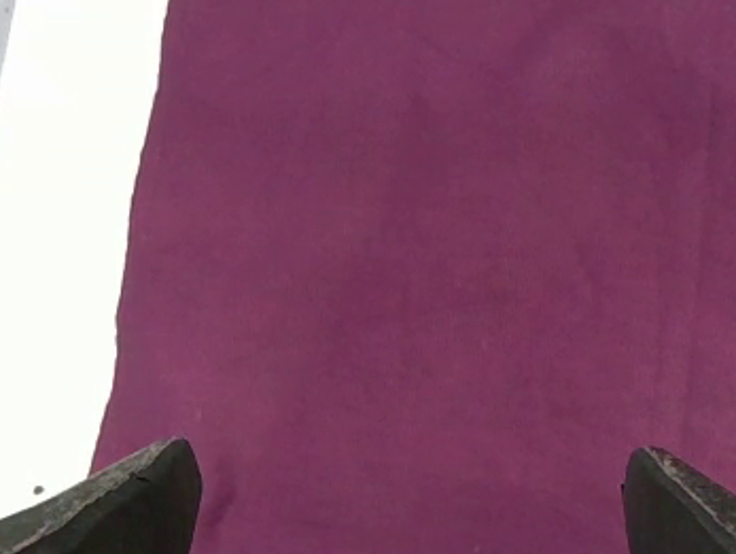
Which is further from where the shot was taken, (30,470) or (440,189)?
(30,470)

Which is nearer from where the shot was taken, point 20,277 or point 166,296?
point 166,296

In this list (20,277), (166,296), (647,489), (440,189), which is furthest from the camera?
(20,277)

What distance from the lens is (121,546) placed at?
0.117m

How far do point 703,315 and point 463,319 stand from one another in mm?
70

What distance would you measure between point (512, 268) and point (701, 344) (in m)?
0.059

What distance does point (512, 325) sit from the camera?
0.812 ft

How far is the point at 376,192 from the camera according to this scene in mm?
273

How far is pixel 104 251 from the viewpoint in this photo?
309mm

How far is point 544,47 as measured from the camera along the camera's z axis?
26.4cm

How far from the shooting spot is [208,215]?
11.59 inches

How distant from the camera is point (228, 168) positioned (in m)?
0.296

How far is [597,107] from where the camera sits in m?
0.253

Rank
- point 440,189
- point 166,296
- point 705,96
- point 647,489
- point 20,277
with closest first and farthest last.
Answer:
point 647,489
point 705,96
point 440,189
point 166,296
point 20,277

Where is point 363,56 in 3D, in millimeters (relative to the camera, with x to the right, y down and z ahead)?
(-1, -72, 286)

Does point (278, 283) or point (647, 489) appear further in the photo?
point (278, 283)

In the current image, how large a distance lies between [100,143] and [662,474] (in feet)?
0.848

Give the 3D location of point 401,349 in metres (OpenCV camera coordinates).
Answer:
(0.011, 0.023, 0.258)

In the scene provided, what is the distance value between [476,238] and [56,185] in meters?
0.165

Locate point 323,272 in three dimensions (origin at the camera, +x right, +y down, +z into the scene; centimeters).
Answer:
(-1.4, -0.1, 27.4)

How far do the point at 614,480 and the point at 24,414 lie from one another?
211mm

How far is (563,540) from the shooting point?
0.748ft

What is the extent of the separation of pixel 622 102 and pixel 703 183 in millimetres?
35
